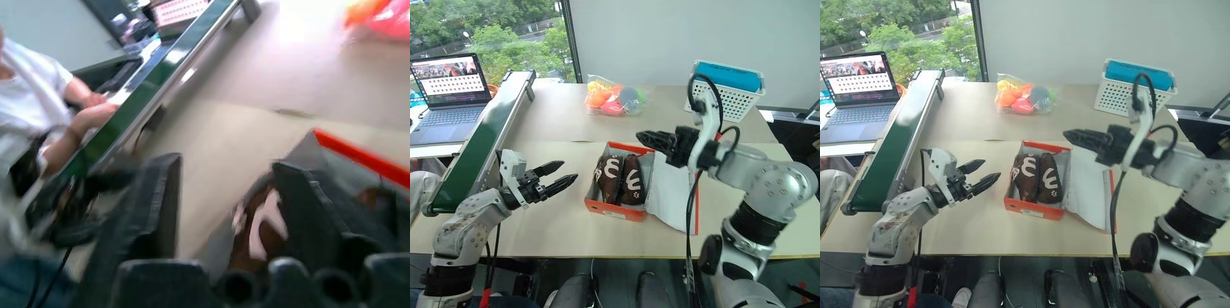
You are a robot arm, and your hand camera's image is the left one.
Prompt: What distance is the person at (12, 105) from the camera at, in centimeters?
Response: 83.9 cm

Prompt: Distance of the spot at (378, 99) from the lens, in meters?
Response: 0.365 m

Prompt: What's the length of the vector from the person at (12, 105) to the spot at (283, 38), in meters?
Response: 0.753 m

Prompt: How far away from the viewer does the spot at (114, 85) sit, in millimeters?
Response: 1072 mm

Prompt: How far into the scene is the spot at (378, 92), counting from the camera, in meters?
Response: 0.370 m

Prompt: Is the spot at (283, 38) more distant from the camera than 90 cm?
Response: no

